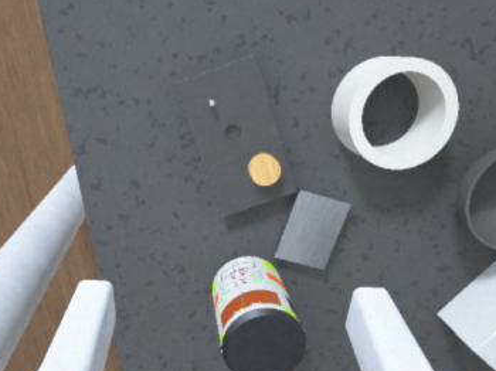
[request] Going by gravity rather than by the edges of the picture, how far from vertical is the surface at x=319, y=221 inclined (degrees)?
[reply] 90
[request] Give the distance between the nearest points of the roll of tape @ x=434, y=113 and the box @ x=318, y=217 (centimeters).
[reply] 4.8
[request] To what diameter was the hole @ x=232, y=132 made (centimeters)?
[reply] 1.5
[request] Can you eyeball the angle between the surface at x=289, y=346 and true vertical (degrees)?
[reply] 90
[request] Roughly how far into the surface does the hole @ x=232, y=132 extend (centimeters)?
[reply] 0.5
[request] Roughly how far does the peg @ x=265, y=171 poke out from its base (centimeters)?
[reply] 1.3
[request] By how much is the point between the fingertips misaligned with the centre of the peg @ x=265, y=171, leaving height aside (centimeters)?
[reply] 7.8
